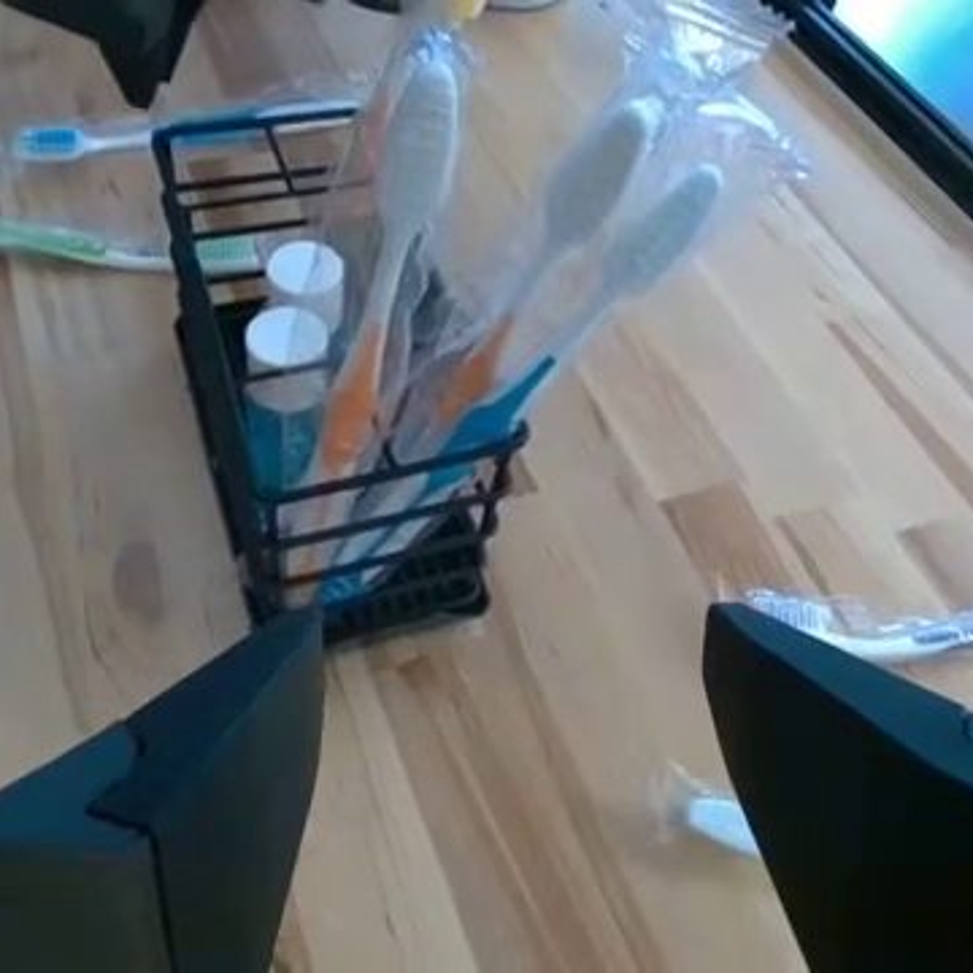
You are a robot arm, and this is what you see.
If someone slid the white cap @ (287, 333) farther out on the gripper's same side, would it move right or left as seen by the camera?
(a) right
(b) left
b
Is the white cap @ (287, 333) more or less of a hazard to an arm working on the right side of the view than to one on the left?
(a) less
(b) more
a
